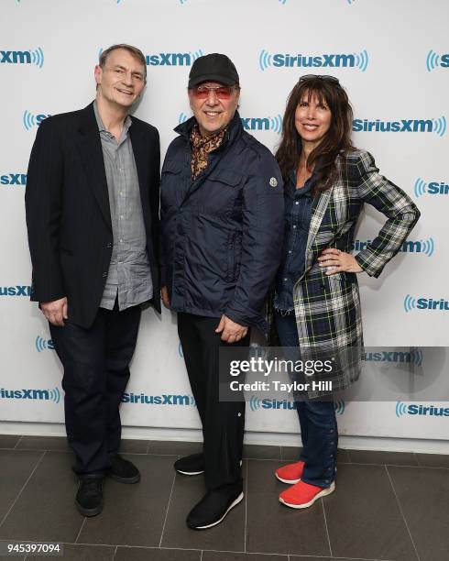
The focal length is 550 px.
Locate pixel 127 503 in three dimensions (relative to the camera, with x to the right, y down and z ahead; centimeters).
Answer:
(-41, 95, 233)

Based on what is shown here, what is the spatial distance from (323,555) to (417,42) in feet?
6.80

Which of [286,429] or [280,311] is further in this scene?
[286,429]

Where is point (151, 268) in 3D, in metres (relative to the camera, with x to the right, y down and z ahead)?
(-0.31, -0.05, 2.32)

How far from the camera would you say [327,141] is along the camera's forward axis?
2037 millimetres

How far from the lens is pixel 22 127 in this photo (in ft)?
8.07

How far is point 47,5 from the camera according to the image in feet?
7.71

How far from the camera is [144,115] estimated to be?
2.43m

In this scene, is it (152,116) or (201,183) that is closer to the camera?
(201,183)

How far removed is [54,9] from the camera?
2.35 m

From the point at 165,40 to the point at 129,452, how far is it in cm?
193

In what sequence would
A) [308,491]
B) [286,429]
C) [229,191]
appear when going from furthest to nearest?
[286,429]
[308,491]
[229,191]

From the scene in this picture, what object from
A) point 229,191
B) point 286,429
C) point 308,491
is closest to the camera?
point 229,191

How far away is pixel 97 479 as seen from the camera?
2.38m

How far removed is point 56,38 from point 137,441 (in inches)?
76.6

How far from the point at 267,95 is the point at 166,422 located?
64.8 inches

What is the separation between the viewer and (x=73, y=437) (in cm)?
240

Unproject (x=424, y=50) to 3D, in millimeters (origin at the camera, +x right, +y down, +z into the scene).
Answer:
(834, -956, 2295)

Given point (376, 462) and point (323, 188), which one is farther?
point (376, 462)

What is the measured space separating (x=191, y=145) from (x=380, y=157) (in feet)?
2.82

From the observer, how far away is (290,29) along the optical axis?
2303 mm

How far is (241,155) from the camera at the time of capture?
202cm

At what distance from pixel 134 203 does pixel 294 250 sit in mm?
673
